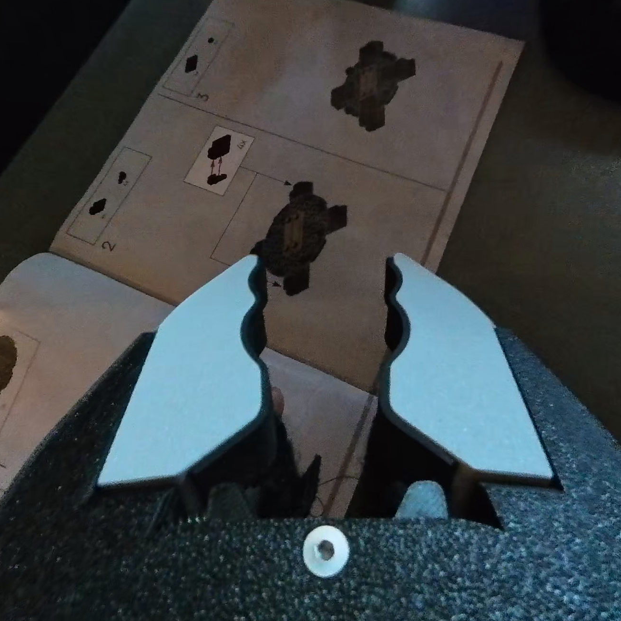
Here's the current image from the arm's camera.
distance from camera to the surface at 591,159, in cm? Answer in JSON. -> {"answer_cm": 17.3}
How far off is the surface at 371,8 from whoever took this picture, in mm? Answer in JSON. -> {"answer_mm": 206}
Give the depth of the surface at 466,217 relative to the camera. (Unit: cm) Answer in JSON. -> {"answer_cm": 17.4}
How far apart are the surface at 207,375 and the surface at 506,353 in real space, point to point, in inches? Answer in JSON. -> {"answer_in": 2.6}
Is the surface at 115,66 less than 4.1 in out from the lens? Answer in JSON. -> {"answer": false}
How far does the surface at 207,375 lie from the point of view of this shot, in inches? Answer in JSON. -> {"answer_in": 3.3}
